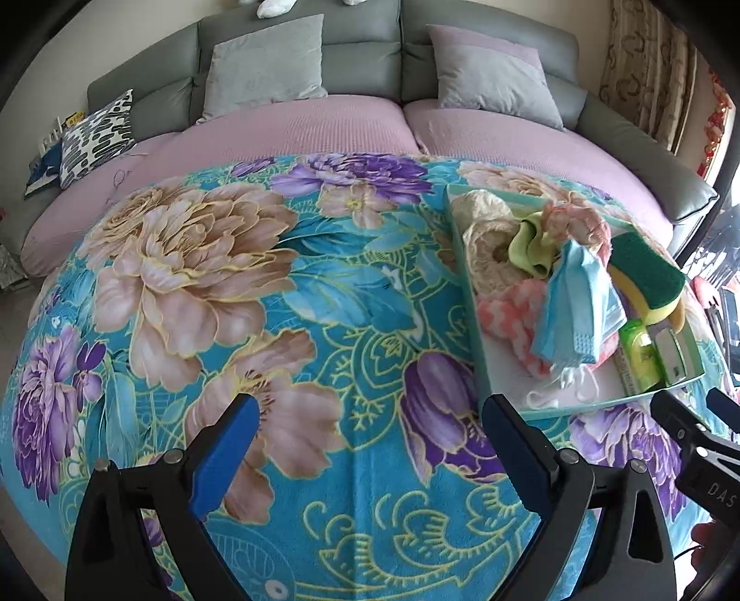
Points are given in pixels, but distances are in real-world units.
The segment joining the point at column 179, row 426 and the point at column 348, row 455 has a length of 0.120 meters.
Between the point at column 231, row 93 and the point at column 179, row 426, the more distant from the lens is the point at column 231, row 93.
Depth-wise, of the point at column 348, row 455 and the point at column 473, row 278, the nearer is the point at column 348, row 455.
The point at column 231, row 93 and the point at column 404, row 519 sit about 0.982 meters from each other.
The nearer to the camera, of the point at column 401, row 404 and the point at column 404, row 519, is the point at column 404, row 519.
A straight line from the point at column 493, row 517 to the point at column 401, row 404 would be 0.096 meters long.
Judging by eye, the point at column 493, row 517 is 0.127 meters from the camera.
